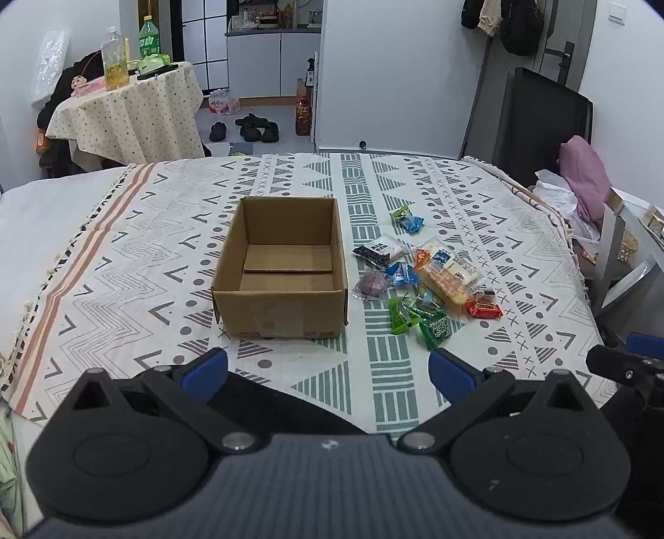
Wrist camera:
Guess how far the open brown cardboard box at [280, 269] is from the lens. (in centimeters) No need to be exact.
Depth: 47 centimeters.

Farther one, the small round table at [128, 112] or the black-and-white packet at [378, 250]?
The farther one is the small round table.

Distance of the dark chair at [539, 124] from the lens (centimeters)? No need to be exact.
Roughly 70 centimeters from the viewpoint.

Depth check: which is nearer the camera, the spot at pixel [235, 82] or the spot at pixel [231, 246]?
Pretty sure it's the spot at pixel [231, 246].

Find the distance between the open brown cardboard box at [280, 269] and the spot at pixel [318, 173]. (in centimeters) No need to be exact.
Around 36 centimeters.

